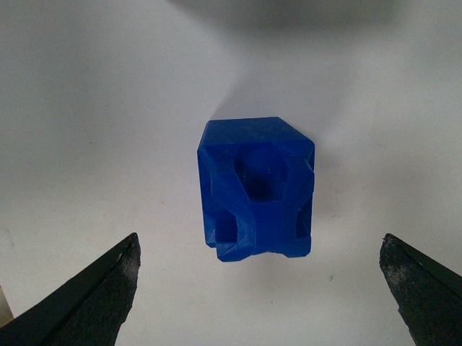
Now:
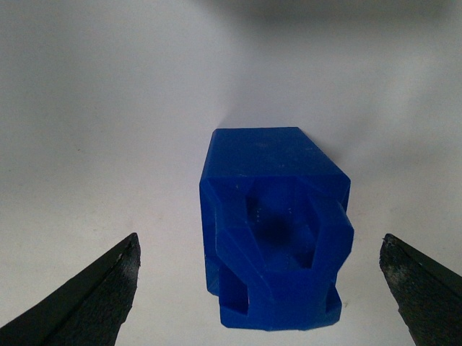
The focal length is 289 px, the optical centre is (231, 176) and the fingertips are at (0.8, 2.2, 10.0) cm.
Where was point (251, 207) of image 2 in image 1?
[238, 168]
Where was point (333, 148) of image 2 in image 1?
[309, 133]
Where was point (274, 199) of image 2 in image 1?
[256, 160]
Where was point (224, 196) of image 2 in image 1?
[217, 157]
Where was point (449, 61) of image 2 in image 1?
[400, 58]
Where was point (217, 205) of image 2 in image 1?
[212, 164]
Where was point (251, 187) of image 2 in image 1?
[238, 152]
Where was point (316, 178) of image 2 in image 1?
[287, 143]
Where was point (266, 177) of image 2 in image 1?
[249, 145]
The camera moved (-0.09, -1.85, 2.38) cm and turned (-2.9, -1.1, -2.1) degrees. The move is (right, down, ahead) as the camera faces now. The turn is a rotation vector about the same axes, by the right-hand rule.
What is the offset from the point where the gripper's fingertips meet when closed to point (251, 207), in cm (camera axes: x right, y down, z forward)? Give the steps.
Same point in image 1: (238, 168)
Lens distortion: small
With the camera's turn undone = (238, 168) rotated by (2.9, 1.1, 2.1) degrees = (244, 154)
Disparity in y = 154 - 207 = -53 px
Pixels from centre = 154 - 176 = -22 px
Depth = (focal length * move down - pixels from centre * move ahead) / disparity = (289 * (-1.85) - (-22) * 2.38) / (-53) = (-534.65 - (-52.36)) / (-53) = -482.29 / (-53) = 9.1 cm
Right of the camera = (x - centre x) * depth / focal length = (251 - 231) * 9.1 / 289 = 0.6 cm
Down from the camera = (y - centre y) * depth / focal length = (207 - 176) * 9.1 / 289 = 1.0 cm
From the fingertips = (right, down, depth) - fingertips = (0.6, 1.0, 9.1) - (0.8, 2.2, 10.0) = (-0.2, -1.2, -0.9) cm
Would closing now pinch that exact spot? maybe
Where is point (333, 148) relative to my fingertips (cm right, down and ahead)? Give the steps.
Same point in image 1: (309, 133)
Lens distortion: small
With the camera's turn undone = (309, 133) rotated by (2.9, 1.1, 2.1) degrees = (318, 121)
Disparity in y = 121 - 148 = -27 px
Pixels from centre = 121 - 176 = -55 px
Depth = (focal length * move down - pixels from centre * move ahead) / disparity = (289 * (-1.85) - (-55) * 2.38) / (-27) = (-534.65 - (-130.9)) / (-27) = -403.75 / (-27) = 15.0 cm
Right of the camera = (x - centre x) * depth / focal length = (333 - 231) * 15.0 / 289 = 5.3 cm
Down from the camera = (y - centre y) * depth / focal length = (148 - 176) * 15.0 / 289 = -1.5 cm
From the fingertips = (right, down, depth) - fingertips = (5.3, -1.5, 15.0) - (0.8, 2.2, 10.0) = (4.5, -3.7, 5.0) cm
Would closing now pinch that exact spot? no
